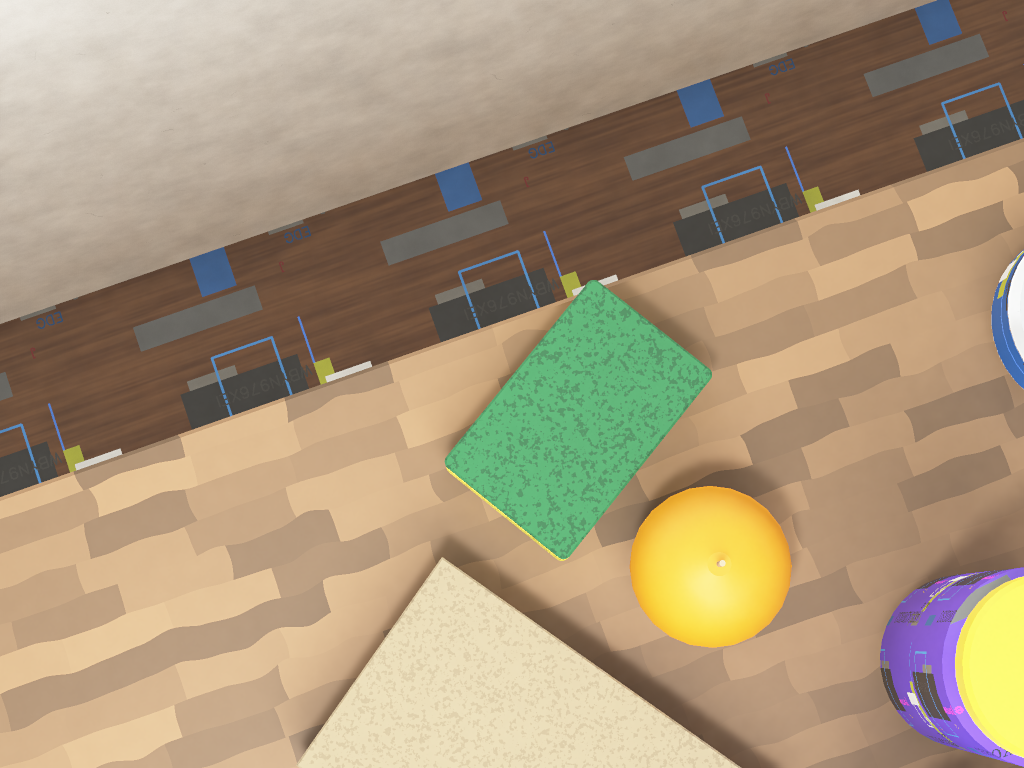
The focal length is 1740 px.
Find the depth of the sponge at 577,420. No need to be exact.
76cm

Find the depth of the spot at 778,489. No need to be exact.
78cm

Find the depth of the spot at 583,468. No need to be exact.
76cm

Find the depth of the spot at 544,422. No need to be exact.
76cm

Find the depth of the spot at 746,539. No need to be exact.
72cm

Find the depth of the spot at 975,562. No need to be exact.
78cm

From the camera's point of view, is the spot at 643,540 more than 200cm away?
no

